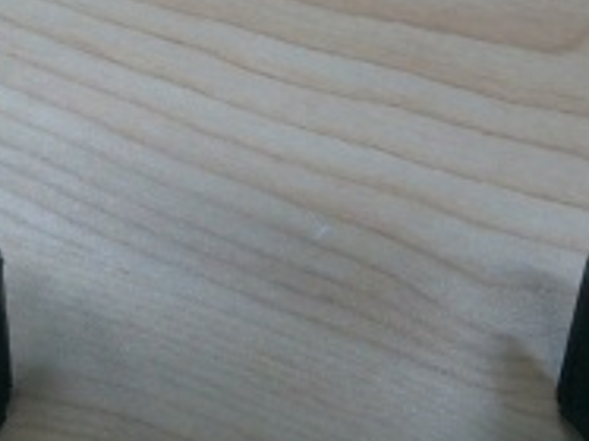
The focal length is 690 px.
- Would you say the spot at (322,300) sits under 8.2 cm away from the camera?
- No
- Camera distance of the spot at (247,313), in centimeters?
- 10.8 cm
- the depth at the spot at (401,23), in centimeters?
- 14.3 cm
- is the spot at (133,39) nearer to camera compared to the spot at (451,363)
- No
